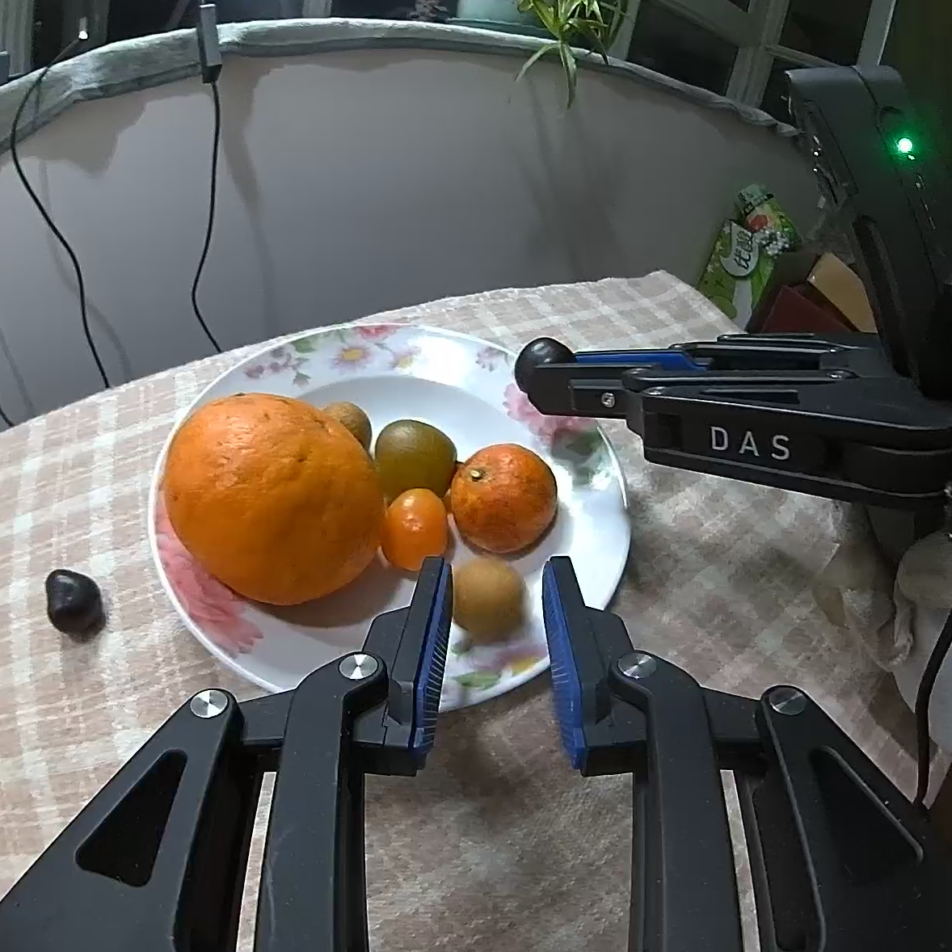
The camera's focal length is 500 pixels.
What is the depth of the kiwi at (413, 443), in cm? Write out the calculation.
Real size ≈ 2.6 cm
Edge pixels: (412, 419), (417, 488)
Size in the image = √((417 - 412)² + (488 - 419)²) = 69 px
Distance = focal length · real size / size in the image = 500 · 2.6 / 69 = 18.8 cm
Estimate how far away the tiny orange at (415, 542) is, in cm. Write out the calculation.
Real size ≈ 2.9 cm
Edge pixels: (415, 489), (415, 572)
Size in the image = 572 - 489 = 83 px
Distance = focal length · real size / size in the image = 500 · 2.9 / 83 = 17.5 cm
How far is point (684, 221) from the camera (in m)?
0.665
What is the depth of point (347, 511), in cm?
13.4
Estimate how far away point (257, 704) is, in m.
0.071
